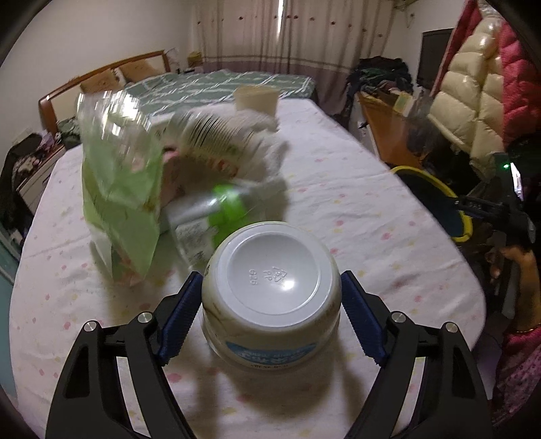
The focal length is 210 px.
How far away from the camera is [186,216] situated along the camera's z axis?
141 mm

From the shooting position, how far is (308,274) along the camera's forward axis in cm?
8.5

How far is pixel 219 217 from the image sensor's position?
14.5cm

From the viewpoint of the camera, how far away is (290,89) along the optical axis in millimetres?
1264

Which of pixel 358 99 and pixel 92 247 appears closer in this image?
pixel 92 247

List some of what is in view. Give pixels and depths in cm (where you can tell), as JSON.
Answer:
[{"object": "paper cup", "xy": [257, 97], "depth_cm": 25.7}, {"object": "green plastic bag", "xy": [121, 178], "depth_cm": 8.1}, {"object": "white labelled bottle", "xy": [216, 141], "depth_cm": 15.7}, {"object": "table", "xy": [371, 216], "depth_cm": 21.5}, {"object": "bin", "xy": [436, 199], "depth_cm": 40.0}, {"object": "green band", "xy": [217, 216]}]

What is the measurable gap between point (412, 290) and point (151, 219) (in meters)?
0.214

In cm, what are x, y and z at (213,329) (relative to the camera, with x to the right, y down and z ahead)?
(-2.6, 4.9, 8.5)

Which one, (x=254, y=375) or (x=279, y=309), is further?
(x=254, y=375)

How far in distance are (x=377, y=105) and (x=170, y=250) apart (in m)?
1.845

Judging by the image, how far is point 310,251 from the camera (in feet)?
0.299

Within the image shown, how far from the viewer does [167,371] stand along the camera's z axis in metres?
0.105

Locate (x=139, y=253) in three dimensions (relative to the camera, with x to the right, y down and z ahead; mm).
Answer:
(-81, 19, 110)

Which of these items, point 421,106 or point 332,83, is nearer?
point 421,106

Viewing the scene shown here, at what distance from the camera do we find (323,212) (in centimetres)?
21.5

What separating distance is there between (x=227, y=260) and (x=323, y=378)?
10.9cm

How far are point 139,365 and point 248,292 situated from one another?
0.050 m

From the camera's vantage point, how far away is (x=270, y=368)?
0.290ft
